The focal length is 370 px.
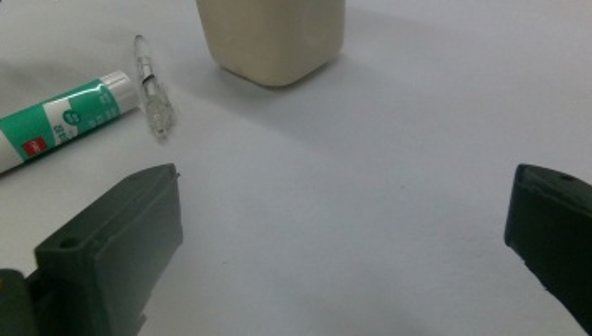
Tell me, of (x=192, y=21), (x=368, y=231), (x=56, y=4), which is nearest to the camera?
(x=368, y=231)

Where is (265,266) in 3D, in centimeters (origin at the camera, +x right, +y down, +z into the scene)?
(-1.2, 4.0, 15.2)

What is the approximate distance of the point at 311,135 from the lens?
209mm

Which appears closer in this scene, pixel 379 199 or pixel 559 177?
pixel 559 177

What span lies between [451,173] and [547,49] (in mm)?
163

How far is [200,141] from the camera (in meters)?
0.21

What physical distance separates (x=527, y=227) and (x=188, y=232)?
0.13 m

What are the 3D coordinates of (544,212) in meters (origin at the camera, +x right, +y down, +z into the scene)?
(0.057, 0.010, 0.081)

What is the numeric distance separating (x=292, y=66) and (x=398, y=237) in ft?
0.42

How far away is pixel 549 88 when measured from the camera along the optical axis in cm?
22.4

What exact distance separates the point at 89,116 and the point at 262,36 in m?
0.11

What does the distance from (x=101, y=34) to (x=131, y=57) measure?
6.8 centimetres

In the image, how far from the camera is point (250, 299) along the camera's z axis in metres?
0.14

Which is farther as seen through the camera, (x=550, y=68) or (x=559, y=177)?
(x=550, y=68)

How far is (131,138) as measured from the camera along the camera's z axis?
0.719 feet

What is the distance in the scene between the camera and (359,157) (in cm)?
19.3

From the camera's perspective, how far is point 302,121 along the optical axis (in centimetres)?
21.9

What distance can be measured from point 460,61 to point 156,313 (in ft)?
0.80

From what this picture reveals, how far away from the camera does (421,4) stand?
0.33m

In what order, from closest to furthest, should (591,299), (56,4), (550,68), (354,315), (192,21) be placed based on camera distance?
(591,299) < (354,315) < (550,68) < (192,21) < (56,4)

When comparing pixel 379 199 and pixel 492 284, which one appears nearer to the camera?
pixel 492 284

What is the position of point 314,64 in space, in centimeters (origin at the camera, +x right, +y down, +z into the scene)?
(1.3, -7.0, 24.3)

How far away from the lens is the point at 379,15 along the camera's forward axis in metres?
0.32
